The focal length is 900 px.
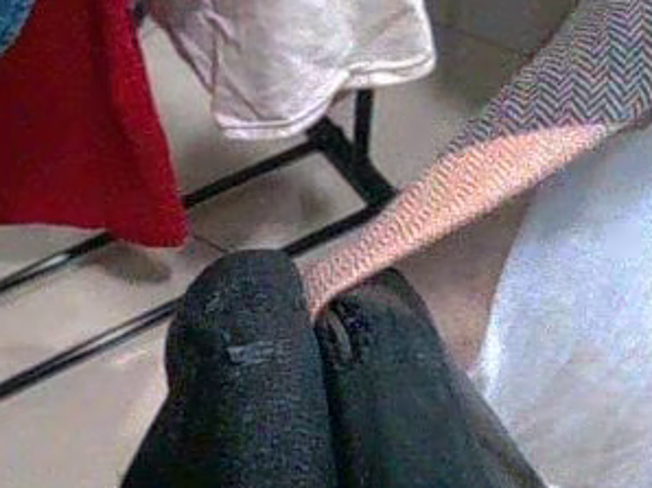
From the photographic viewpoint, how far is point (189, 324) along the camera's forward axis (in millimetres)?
78

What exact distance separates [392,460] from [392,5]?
69.6 cm

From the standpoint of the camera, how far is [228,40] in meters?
0.726

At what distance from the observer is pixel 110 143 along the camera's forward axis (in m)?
0.731

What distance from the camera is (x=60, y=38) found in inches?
25.28

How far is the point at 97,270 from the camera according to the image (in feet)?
3.603

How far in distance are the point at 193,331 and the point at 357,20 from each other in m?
0.668

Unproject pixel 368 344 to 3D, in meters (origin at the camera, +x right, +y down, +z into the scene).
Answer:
(0.003, 0.009, 0.078)

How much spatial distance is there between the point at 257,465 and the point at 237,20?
0.681 meters

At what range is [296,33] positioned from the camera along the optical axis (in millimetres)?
698

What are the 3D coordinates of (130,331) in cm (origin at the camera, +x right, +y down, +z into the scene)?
(-23.1, 10.5, 102.7)

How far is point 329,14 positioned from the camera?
69.7cm

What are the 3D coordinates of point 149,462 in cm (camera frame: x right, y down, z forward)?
(-1.4, 1.7, 6.8)

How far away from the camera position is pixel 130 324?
1.032 m

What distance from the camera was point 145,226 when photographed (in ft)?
2.701

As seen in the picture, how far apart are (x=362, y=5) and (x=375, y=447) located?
67.6 cm
